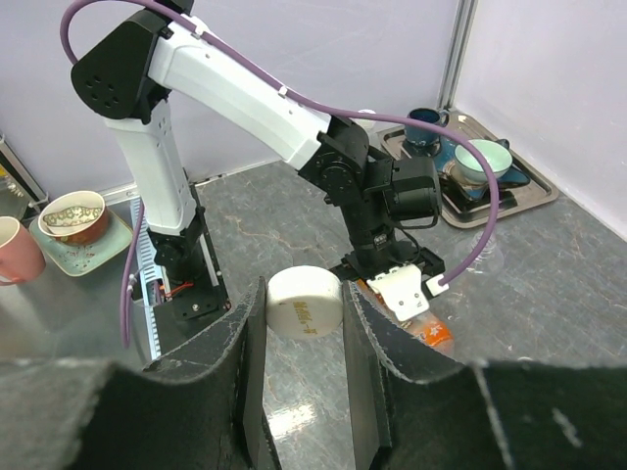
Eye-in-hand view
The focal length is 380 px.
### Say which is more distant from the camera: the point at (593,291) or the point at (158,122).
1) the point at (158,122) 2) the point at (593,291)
2)

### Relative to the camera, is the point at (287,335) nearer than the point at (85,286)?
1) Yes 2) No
1)

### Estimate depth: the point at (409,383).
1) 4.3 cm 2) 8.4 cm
1)

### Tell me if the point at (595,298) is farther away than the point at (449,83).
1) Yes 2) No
2)

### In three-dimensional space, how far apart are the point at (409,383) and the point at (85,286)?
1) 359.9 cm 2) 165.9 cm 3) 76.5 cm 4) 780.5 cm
3)

